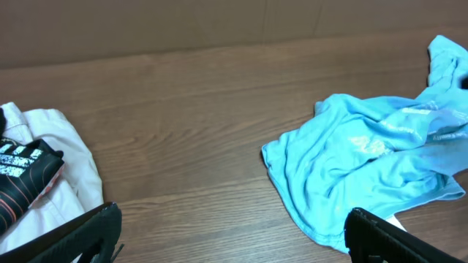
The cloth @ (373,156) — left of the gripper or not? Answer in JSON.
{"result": false}
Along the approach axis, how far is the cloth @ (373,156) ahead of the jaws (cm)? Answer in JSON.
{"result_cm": 28.3}
